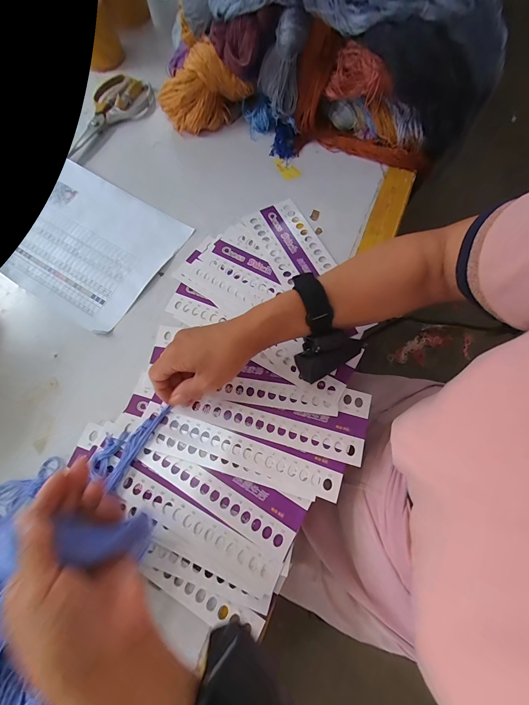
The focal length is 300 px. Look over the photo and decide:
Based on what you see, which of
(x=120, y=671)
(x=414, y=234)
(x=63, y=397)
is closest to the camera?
(x=120, y=671)

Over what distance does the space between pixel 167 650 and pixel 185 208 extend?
0.502 meters

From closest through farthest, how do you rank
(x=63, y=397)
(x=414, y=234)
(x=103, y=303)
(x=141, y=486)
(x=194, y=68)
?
1. (x=414, y=234)
2. (x=141, y=486)
3. (x=63, y=397)
4. (x=103, y=303)
5. (x=194, y=68)

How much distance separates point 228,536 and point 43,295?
402 mm

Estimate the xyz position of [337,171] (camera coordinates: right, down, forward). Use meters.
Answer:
(0.121, -0.300, 0.494)

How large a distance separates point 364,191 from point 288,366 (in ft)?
1.095

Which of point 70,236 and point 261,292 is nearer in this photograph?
point 261,292

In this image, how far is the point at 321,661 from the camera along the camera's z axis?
781mm

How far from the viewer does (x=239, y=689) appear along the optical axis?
0.191m

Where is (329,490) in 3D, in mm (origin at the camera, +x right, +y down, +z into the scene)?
(71, 150, 323)

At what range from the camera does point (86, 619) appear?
0.612 ft

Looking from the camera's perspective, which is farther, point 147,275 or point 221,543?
point 147,275

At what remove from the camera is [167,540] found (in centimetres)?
31.4

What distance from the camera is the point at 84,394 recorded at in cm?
37.6

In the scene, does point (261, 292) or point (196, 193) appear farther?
point (196, 193)

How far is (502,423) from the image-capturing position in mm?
185

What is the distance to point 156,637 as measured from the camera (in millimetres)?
202

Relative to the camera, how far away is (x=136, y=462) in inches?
13.47

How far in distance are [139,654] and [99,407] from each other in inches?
9.89

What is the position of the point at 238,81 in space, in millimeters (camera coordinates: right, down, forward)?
(-41, -429, 472)

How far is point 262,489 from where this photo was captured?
1.079 feet

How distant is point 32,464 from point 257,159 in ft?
1.777

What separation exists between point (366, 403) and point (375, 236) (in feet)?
0.812
